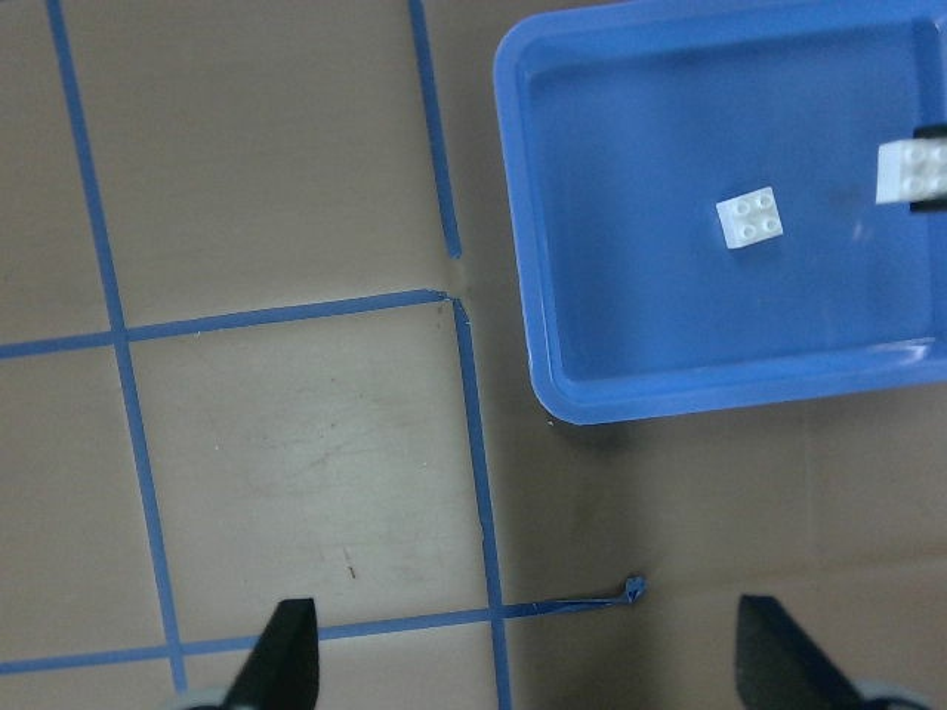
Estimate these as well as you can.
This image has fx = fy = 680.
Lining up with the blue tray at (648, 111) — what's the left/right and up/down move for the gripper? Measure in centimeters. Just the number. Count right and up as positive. [+10.6, +19.3]
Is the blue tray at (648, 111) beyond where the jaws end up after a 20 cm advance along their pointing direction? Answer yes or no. yes
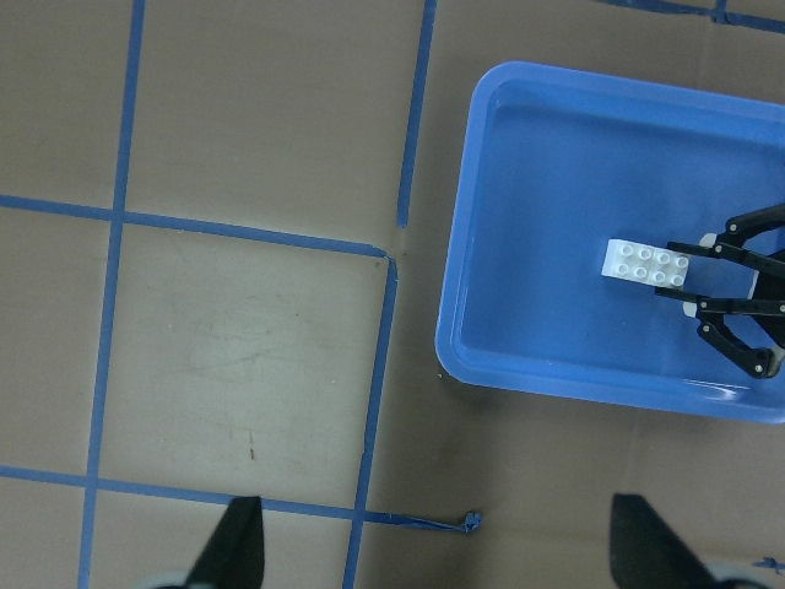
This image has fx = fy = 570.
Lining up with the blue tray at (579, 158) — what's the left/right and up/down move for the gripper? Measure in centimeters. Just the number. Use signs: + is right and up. [+14.8, +14.1]
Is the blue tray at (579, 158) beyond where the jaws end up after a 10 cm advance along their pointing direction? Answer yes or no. yes
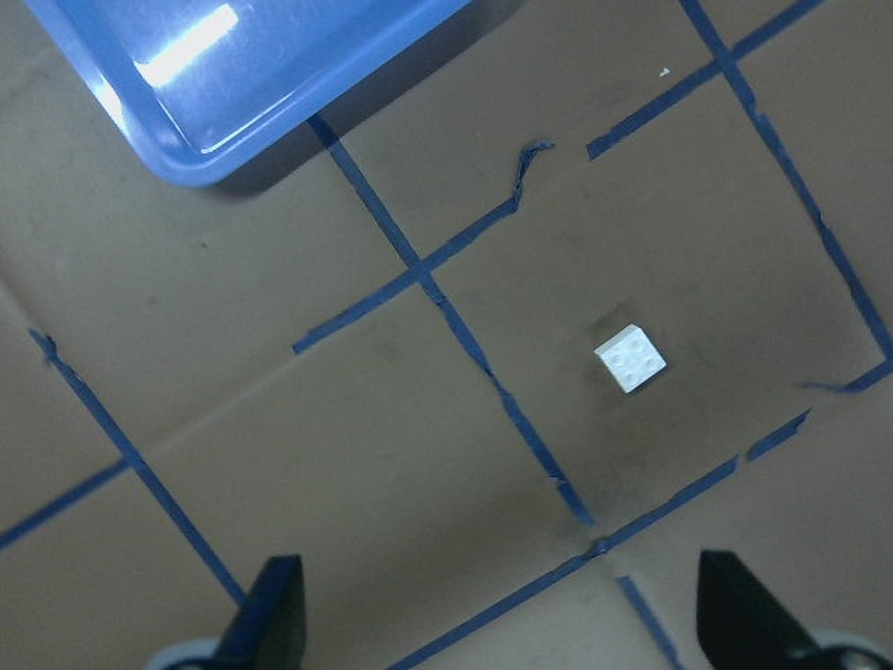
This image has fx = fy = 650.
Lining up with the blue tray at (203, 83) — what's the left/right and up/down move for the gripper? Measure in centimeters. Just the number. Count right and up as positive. [-17.3, +19.7]
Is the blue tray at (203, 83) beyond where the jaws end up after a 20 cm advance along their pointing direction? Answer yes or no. yes
